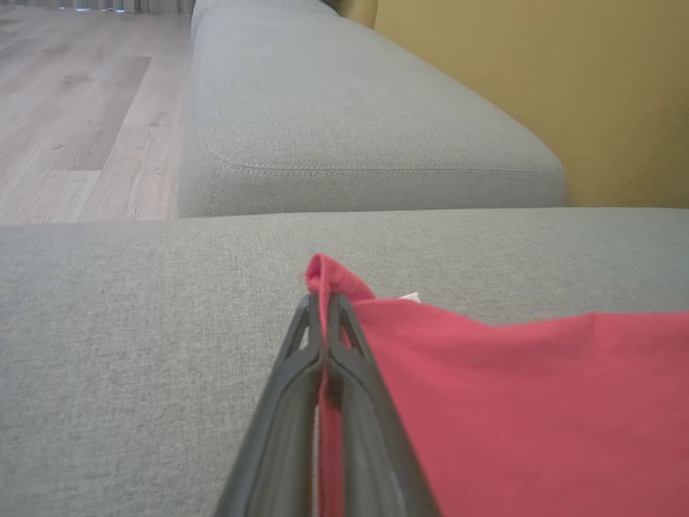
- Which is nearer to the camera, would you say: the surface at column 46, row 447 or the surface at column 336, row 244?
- The surface at column 46, row 447
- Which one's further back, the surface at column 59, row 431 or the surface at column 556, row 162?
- The surface at column 556, row 162
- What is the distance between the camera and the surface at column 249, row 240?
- 23.0 cm
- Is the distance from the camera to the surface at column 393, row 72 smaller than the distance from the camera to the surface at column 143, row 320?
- No
